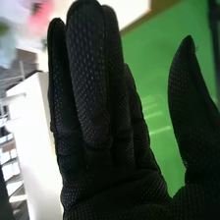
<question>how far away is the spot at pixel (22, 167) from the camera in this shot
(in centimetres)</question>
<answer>292.1</answer>
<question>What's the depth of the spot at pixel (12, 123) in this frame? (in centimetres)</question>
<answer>251.8</answer>
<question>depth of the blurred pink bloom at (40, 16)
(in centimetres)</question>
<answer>16.5</answer>
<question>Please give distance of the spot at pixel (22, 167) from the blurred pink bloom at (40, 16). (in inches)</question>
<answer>145.2</answer>
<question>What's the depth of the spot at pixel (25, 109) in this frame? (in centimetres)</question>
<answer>278.5</answer>
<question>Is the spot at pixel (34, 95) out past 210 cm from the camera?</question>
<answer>Yes</answer>
